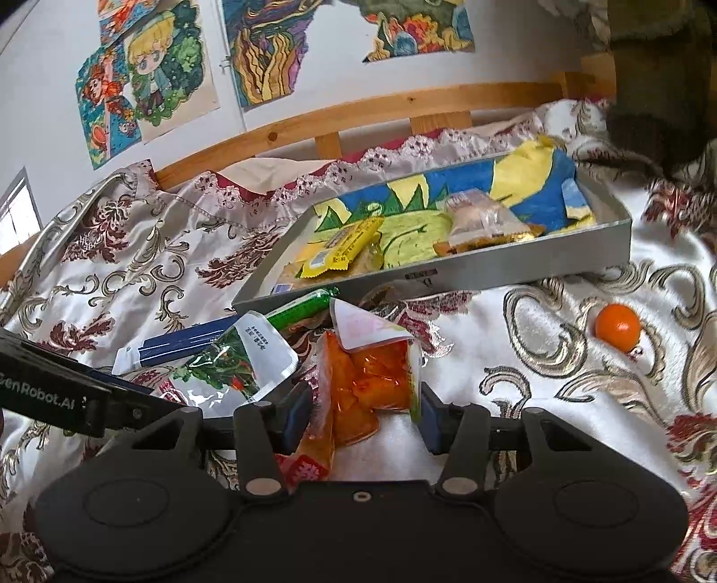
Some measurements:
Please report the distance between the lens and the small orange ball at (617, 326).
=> 164 mm.
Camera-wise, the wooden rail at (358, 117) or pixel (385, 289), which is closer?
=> Pixel (385, 289).
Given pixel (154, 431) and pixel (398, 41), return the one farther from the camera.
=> Pixel (398, 41).
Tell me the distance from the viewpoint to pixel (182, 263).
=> 468 mm.
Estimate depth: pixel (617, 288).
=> 208 mm.
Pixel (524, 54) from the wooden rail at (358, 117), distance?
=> 389 mm.
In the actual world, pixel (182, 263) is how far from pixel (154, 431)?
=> 469 mm.
